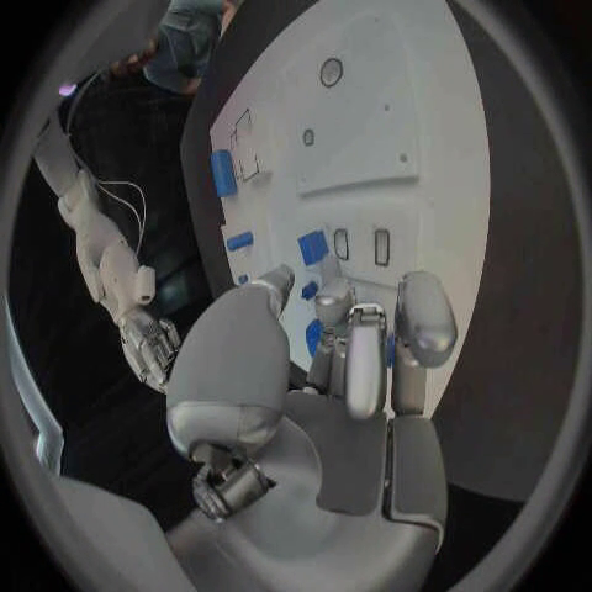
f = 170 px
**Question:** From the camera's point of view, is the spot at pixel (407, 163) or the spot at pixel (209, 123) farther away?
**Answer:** The spot at pixel (209, 123).

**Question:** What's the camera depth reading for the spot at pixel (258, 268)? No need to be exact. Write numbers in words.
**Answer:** Twenty-six centimetres.

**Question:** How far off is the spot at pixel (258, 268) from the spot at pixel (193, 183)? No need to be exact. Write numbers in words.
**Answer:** Thirty-nine centimetres.

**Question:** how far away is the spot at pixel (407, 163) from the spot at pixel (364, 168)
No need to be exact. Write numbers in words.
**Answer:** Three centimetres.

